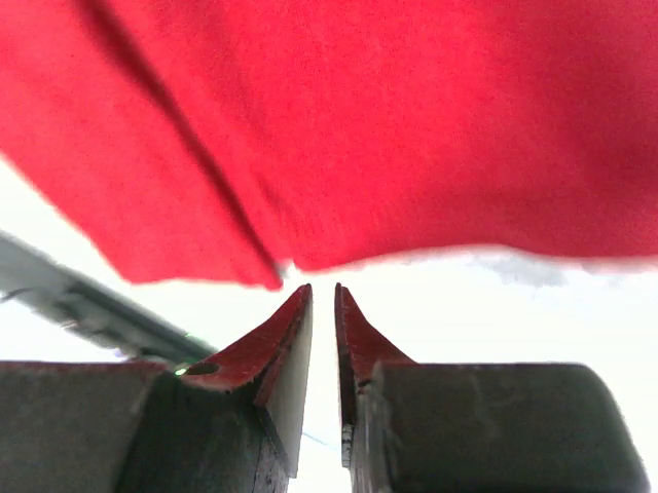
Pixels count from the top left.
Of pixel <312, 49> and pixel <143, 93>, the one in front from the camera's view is pixel <312, 49>.
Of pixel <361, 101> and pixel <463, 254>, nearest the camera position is pixel <361, 101>.
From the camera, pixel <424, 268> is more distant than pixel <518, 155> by 2.0 inches.
